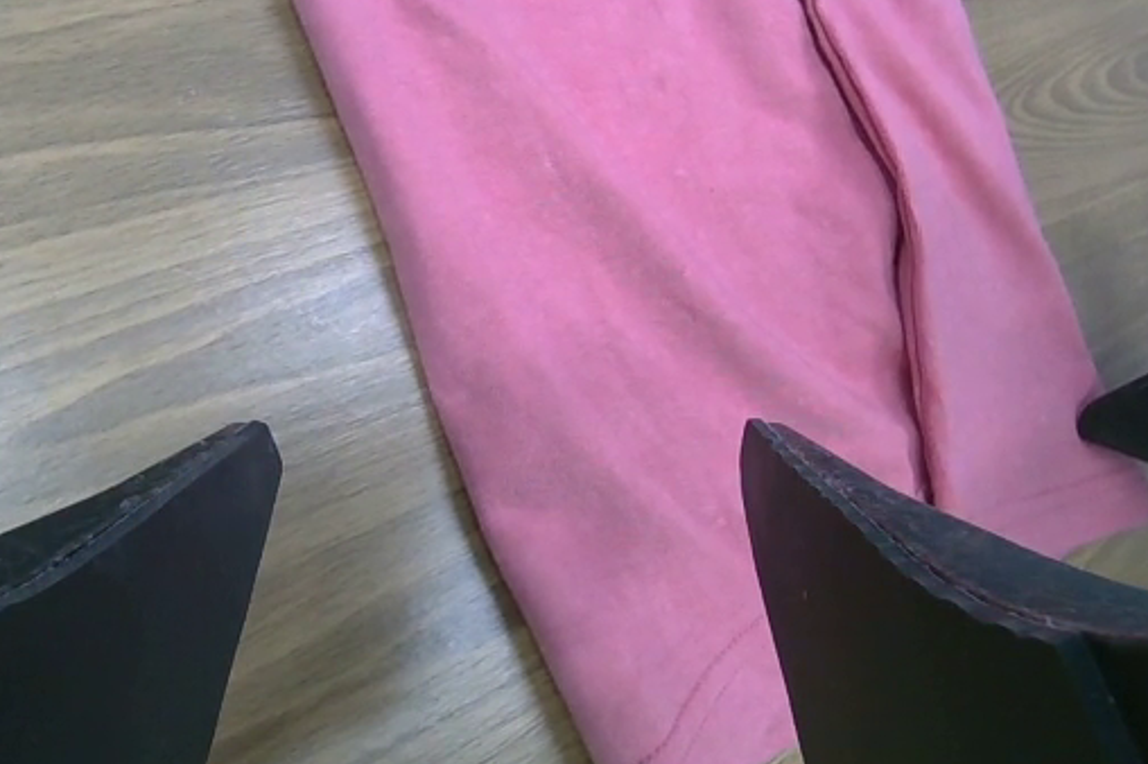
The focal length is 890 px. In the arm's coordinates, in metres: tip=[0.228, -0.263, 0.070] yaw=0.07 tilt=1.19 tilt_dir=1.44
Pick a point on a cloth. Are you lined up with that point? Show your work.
Cloth: pixel (642, 39)
Where the gripper would land if lowered straight down: (403, 475)
Offset right in the image ~ 0.062 m
Offset up in the image ~ 0.121 m
Image right, in the arm's axes = (cos(yaw), sin(yaw)) = (cos(0.07), sin(0.07)) = (0.998, 0.070)
Image up, in the arm's axes = (-sin(yaw), cos(yaw)) = (-0.070, 0.998)
Move = offset right * image right + offset up * image up = 0.062 * (0.998, 0.070) + 0.121 * (-0.070, 0.998) = (0.053, 0.125) m
Goal = tip + move = (0.228, -0.263) + (0.053, 0.125) = (0.281, -0.138) m
Length of the move = sqrt(0.053**2 + 0.125**2) = 0.136 m
Lined up (within 0.02 m)? 0.136 >= 0.02, so no
